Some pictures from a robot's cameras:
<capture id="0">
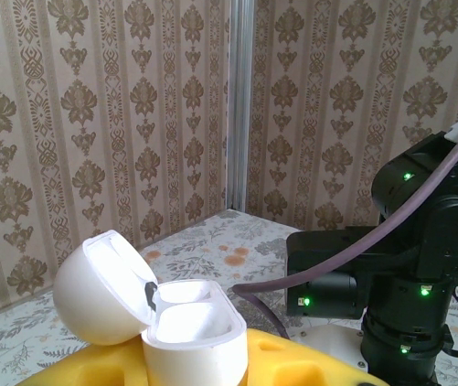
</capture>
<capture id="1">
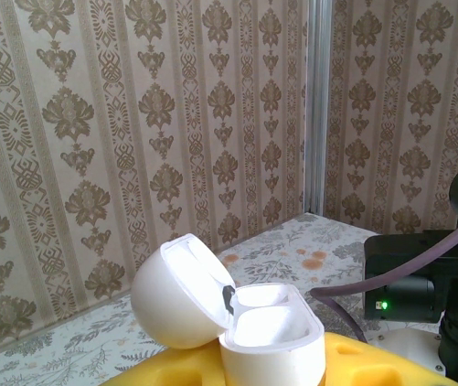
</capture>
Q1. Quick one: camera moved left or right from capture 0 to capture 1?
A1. left

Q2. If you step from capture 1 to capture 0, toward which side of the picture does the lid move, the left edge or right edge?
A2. left edge

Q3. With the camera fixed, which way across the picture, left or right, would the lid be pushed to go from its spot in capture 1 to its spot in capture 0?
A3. left

